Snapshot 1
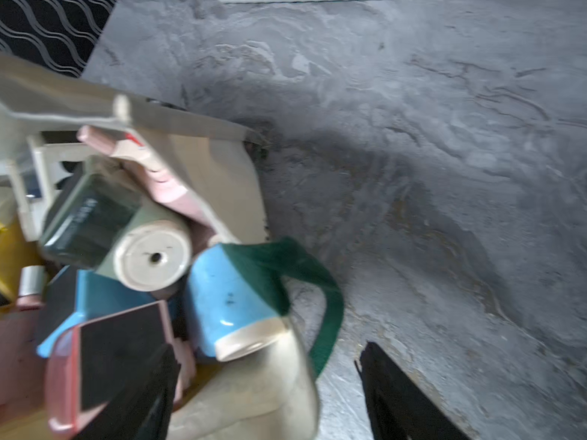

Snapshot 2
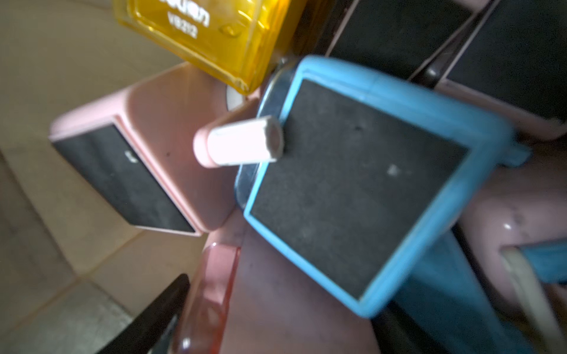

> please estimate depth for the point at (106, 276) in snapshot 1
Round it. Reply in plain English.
Roughly 17 cm.
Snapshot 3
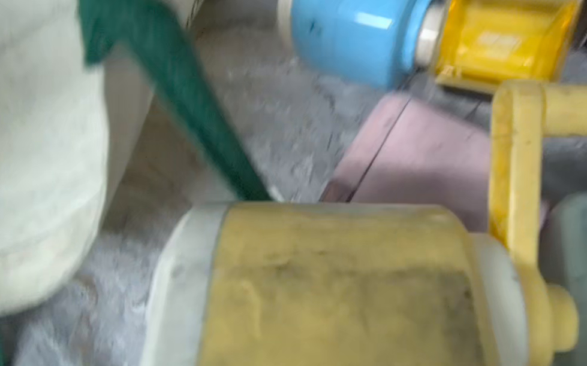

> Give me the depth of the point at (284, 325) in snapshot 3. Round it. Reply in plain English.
I'd say 7 cm.
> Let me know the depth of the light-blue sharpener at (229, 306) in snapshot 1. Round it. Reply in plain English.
The light-blue sharpener at (229, 306) in snapshot 1 sits about 17 cm away.
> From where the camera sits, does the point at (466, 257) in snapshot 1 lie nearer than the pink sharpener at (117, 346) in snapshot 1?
No
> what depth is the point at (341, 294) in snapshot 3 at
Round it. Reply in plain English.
7 cm, roughly.
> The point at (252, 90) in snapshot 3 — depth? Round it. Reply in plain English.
Depth: 25 cm.
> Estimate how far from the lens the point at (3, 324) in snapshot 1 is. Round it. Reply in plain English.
Its depth is about 17 cm.
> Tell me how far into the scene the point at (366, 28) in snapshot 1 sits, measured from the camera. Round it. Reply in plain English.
Around 32 cm.
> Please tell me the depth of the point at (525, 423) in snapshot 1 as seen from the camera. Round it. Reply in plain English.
Close to 21 cm.
